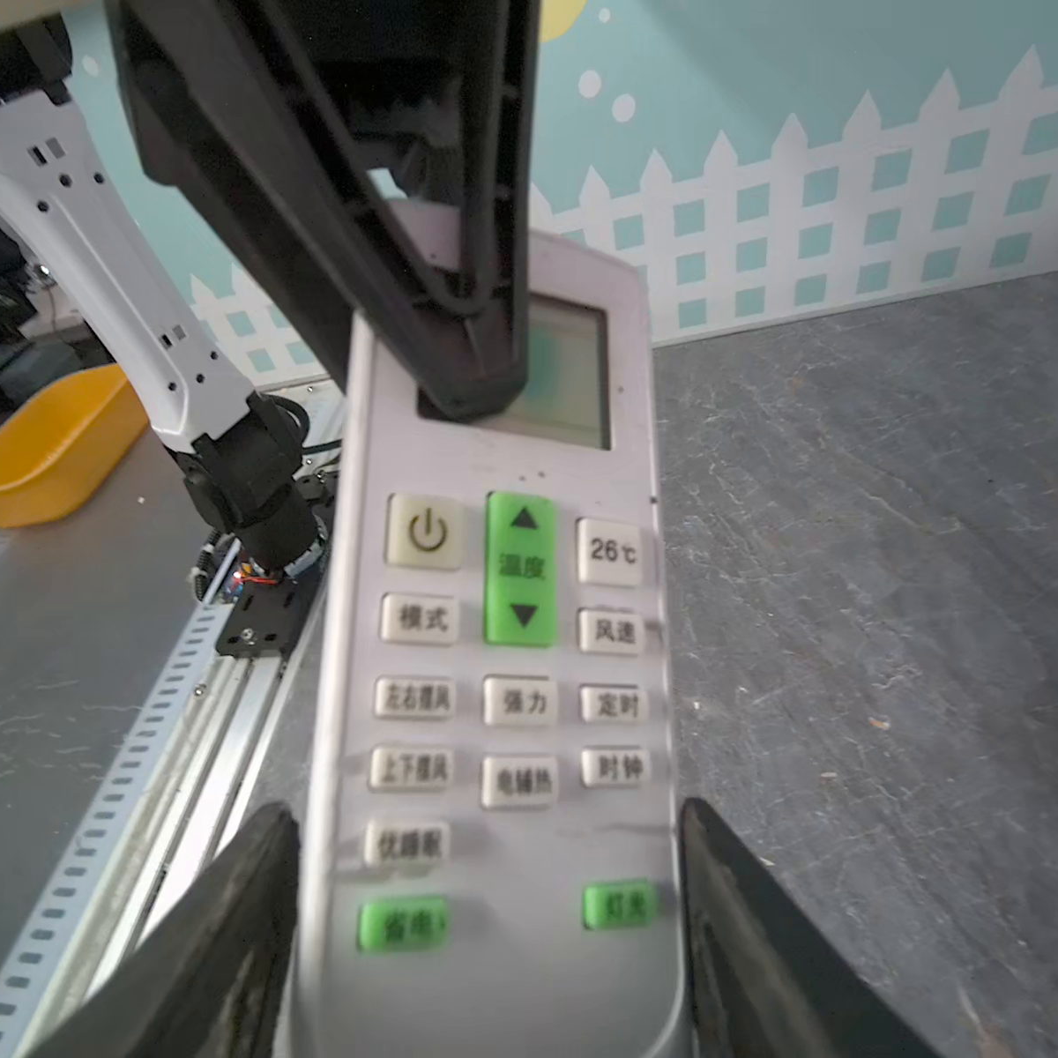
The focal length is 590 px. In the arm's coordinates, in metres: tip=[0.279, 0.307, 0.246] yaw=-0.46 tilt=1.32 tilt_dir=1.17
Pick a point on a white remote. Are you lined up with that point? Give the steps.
White remote: at (493, 923)
Spot straight below the gripper: (475, 844)
Gap right in the image ≈ 0.005 m
Gap up in the image ≈ -0.013 m
Image right, in the arm's axes = (cos(yaw), sin(yaw)) = (cos(-0.46), sin(-0.46)) = (0.896, -0.444)
Image up, in the arm's axes = (-sin(yaw), cos(yaw)) = (0.444, 0.896)
Move = gap right * image right + gap up * image up = 0.005 * (0.896, -0.444) + (-0.013) * (0.444, 0.896) = (-0.001, -0.014) m
New position = tip + move = (0.279, 0.307) + (-0.001, -0.014) = (0.278, 0.293) m
Distance to move = sqrt((-0.001)^2 + (-0.014)^2) = 0.014 m
Lined up (within 0.02 m)? 0.014 < 0.02, so yes
